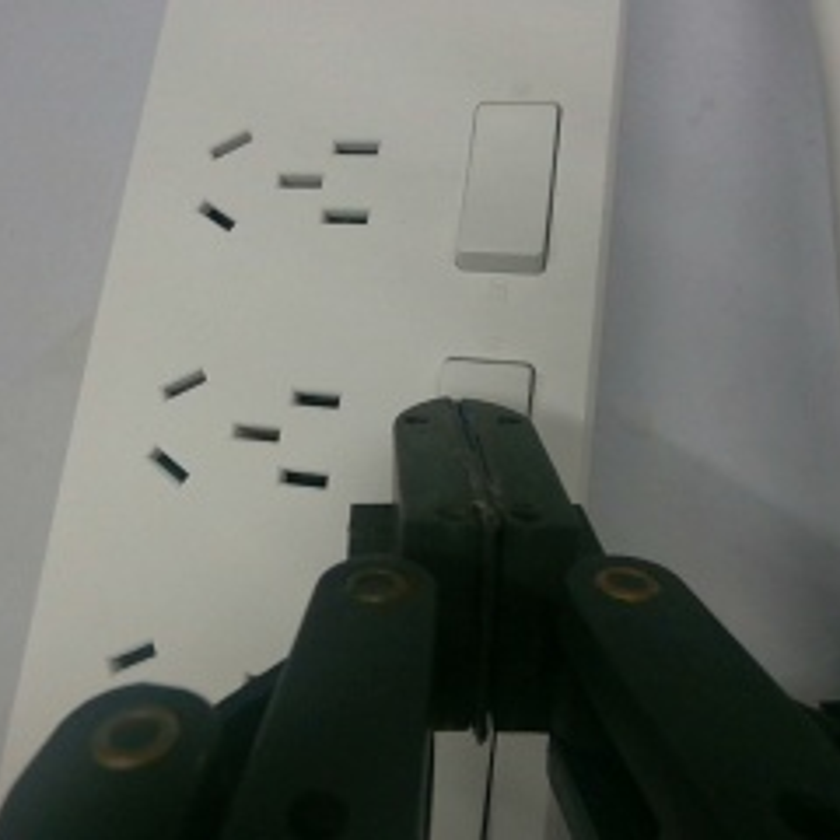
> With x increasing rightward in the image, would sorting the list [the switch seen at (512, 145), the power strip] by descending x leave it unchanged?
yes
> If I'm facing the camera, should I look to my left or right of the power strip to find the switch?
left
